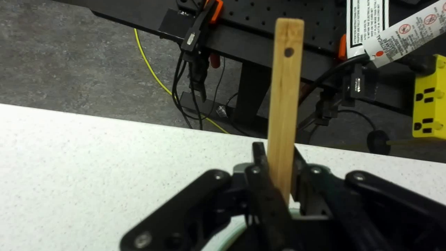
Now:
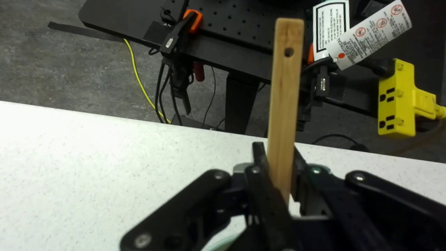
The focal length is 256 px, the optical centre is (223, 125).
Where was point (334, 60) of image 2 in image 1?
[371, 58]
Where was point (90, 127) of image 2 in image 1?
[113, 133]
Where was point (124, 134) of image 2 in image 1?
[148, 141]
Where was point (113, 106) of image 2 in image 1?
[118, 84]
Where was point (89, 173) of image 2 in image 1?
[116, 182]
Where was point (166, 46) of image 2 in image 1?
[188, 43]
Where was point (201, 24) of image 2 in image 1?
[221, 13]
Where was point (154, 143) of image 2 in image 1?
[180, 150]
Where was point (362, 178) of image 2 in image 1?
on the gripper
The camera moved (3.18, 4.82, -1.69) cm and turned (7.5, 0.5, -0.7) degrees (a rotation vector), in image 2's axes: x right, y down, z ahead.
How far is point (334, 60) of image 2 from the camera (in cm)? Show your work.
In image 1: (371, 58)
Lens distortion: small
With the camera's turn undone = (371, 58) rotated by (-7.5, -0.5, 0.7) degrees = (365, 95)
Shift in y = 95 − 60 = 35 px
Pixels from centre = 95 − 125 = -30 px
Depth = (focal length × move down − pixels from centre × move ahead) / shift = (256 × 4.82 − (-30) × (-1.69)) / 35 = (1233.92 − 50.7) / 35 = 1183.22 / 35 = 33.8 cm
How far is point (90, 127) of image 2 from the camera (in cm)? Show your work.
In image 1: (113, 133)
Lens distortion: small
With the camera's turn undone = (113, 133) rotated by (-7.5, -0.5, 0.7) degrees = (109, 166)
Shift in y = 166 − 127 = 39 px
Pixels from centre = 166 − 125 = 41 px
Depth = (focal length × move down − pixels from centre × move ahead) / shift = (256 × 4.82 − 41 × (-1.69)) / 39 = (1233.92 − (-69.29)) / 39 = 1303.21 / 39 = 33.4 cm
